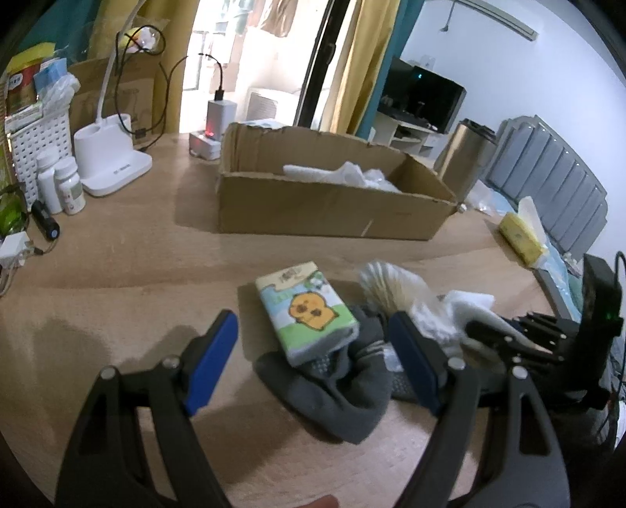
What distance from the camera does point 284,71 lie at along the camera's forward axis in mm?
2068

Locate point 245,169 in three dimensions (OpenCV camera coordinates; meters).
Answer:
(-0.082, -0.105, 0.281)

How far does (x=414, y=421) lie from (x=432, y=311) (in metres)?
0.084

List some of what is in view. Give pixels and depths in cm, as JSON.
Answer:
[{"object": "grey socks", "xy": [344, 387], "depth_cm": 13.1}, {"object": "tissue pack", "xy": [305, 309], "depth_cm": 14.0}, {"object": "cardboard box", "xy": [329, 195], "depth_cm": 19.5}]

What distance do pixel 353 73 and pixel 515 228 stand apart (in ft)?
2.686

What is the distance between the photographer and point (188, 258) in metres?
0.183

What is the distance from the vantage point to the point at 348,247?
24.1cm

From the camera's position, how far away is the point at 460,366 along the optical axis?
0.219 ft

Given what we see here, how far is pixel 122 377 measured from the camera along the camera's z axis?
0.193ft

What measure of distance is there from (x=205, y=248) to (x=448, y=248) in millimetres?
295

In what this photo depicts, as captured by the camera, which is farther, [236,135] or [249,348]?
[236,135]

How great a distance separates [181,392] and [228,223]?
0.162 m

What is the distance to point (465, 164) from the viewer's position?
34.5 cm

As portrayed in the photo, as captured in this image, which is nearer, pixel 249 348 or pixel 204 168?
pixel 249 348

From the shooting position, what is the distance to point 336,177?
191mm

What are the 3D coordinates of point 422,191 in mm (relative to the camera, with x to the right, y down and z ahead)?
(154, -84, 301)

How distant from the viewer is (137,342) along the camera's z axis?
122 mm

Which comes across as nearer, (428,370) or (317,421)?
(428,370)
